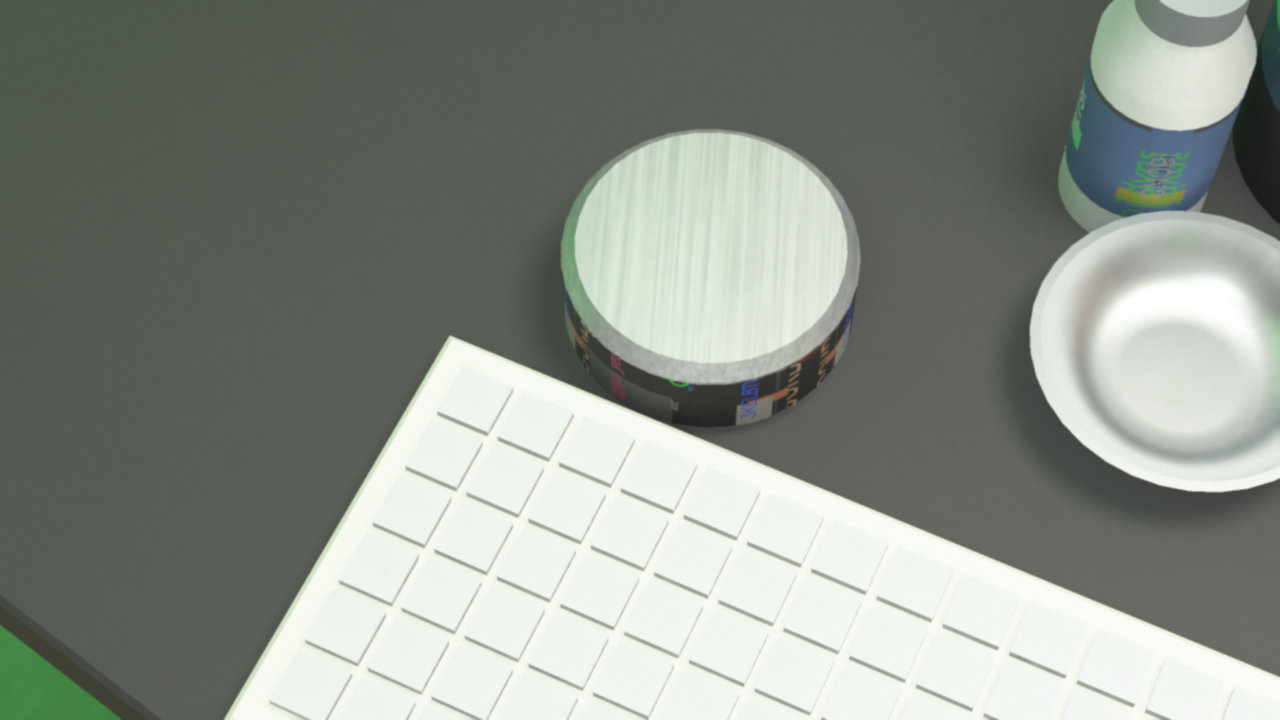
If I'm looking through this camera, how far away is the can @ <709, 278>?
~66.0 centimetres.

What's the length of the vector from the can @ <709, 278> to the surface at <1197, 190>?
~14.8 centimetres.

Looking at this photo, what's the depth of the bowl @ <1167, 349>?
~68.4 centimetres.

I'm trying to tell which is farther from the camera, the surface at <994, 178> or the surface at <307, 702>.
The surface at <994, 178>.

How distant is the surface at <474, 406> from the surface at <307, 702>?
~9.7 centimetres.

